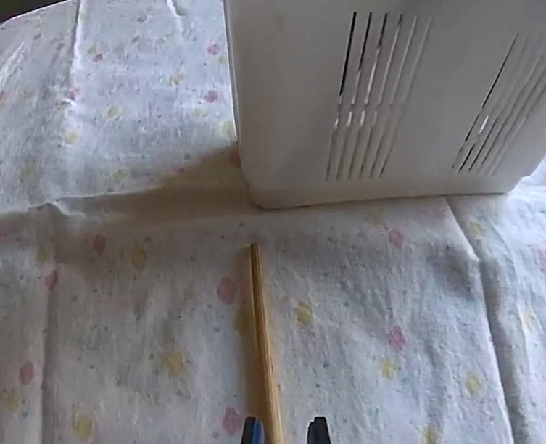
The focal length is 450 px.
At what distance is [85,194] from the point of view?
198 mm

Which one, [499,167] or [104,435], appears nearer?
[104,435]

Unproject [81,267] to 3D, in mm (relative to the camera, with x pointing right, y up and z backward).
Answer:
(-81, -16, -176)

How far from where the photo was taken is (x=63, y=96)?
0.791ft

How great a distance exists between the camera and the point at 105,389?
14.8 cm

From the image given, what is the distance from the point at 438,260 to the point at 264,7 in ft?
0.396

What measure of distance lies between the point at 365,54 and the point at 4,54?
0.291 meters

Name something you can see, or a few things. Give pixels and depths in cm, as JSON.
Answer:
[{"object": "floral tablecloth", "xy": [68, 356], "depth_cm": 15.4}]

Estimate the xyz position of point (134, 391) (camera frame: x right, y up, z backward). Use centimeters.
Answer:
(-5.1, -5.9, -14.8)

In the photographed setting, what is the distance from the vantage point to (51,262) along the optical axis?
0.178 meters

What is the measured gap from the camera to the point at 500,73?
133 millimetres

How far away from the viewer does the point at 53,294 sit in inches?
6.68

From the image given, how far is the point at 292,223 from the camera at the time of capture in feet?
0.608

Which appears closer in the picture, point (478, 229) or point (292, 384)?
point (292, 384)

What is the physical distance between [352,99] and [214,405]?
11.4cm

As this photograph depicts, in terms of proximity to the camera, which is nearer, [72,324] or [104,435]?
[104,435]

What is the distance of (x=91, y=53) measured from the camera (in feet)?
0.885
